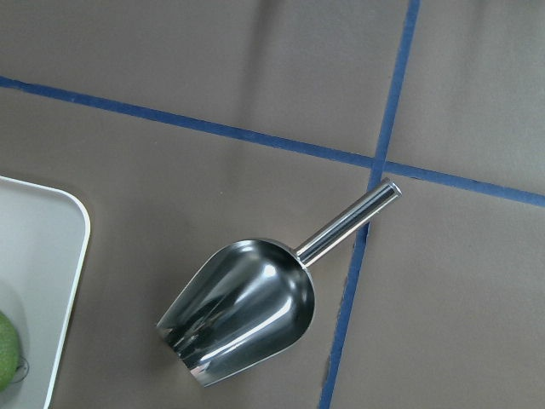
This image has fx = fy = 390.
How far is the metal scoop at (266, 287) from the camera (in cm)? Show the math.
Actual size ≈ 23.6 cm
Endpoints: (180, 358), (393, 184)
Size in pixels = sqrt((393 - 180)^2 + (358 - 184)^2) = 275 px
Depth = focal length * actual size / size in pixels = 390 * 23.6 / 275 = 33.5 cm
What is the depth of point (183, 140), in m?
0.364
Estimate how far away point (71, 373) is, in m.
0.363
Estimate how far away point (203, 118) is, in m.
0.364
